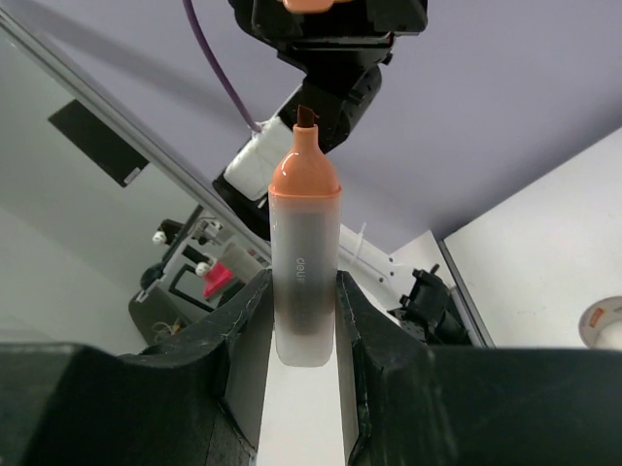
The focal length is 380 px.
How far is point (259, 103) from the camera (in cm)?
71.0
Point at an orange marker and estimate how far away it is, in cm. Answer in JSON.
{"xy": [305, 188], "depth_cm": 11.8}
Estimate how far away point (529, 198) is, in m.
0.733
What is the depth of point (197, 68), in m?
0.683
